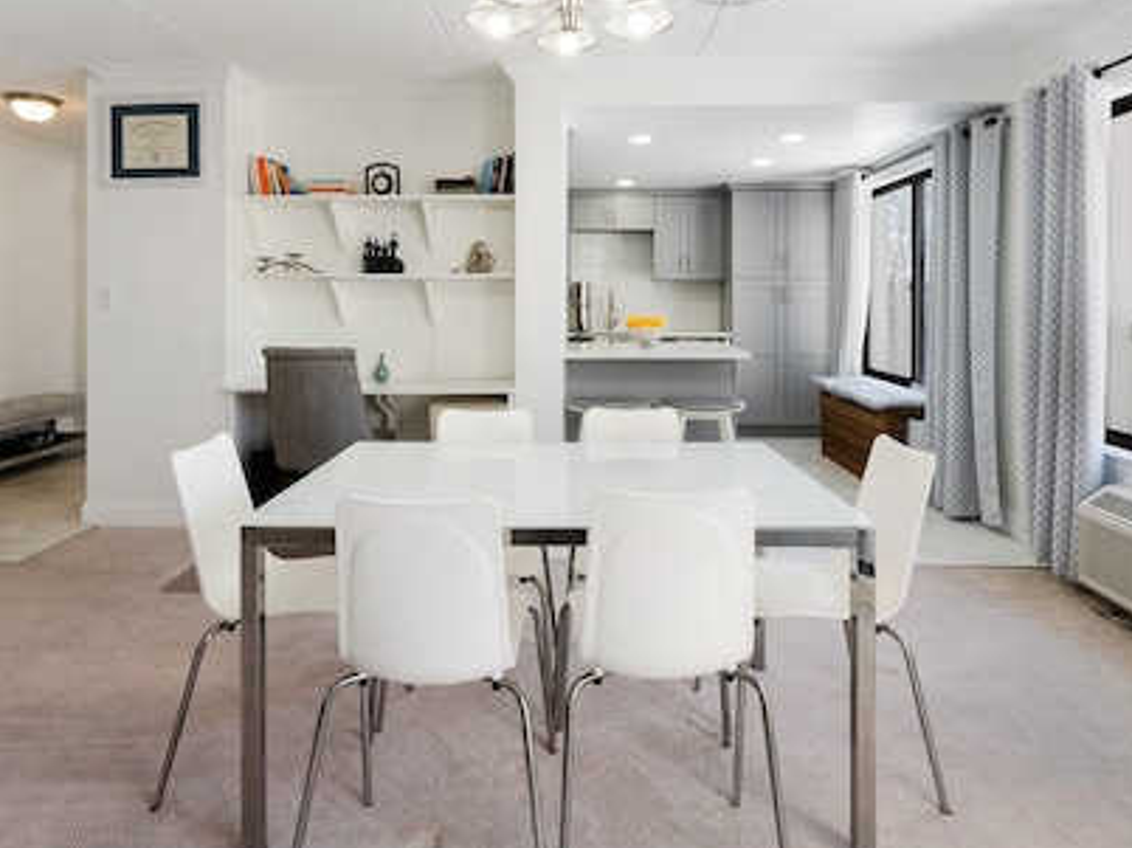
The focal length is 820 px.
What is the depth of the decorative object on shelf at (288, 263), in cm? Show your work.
Endpoints: (255, 270), (322, 271)
Physical size: about 37.8 cm
Size in pixels = sqrt((322 - 255)^2 + (271 - 270)^2) = 67 px
Distance = focal length * physical size / size in pixels = 820 * 37.8 / 67 = 462.6 cm
